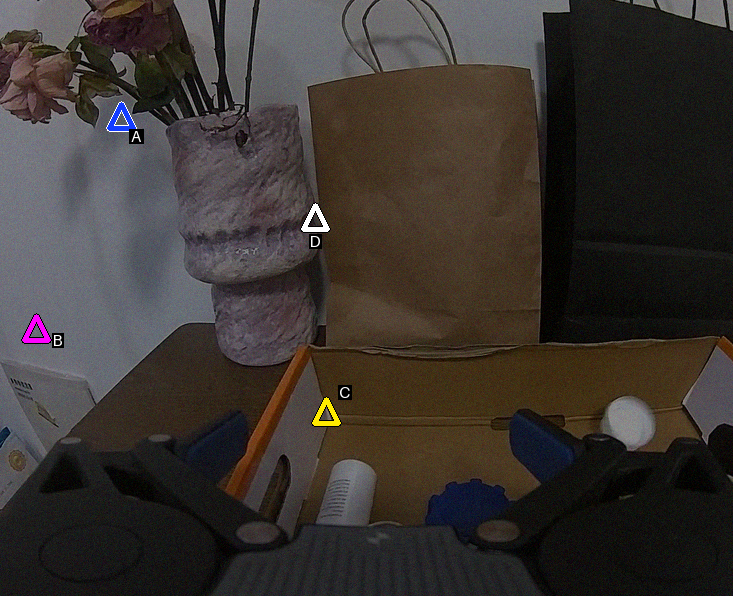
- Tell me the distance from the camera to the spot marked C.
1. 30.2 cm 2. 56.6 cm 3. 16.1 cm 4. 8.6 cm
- 1. 30.2 cm
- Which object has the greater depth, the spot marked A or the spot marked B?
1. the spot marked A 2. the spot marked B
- 2. the spot marked B
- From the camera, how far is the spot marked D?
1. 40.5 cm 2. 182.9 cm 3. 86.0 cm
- 1. 40.5 cm
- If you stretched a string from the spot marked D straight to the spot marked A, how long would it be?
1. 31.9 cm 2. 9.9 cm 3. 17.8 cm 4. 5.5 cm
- 1. 31.9 cm
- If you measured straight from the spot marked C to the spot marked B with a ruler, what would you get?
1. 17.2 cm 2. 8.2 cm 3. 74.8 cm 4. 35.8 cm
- 3. 74.8 cm
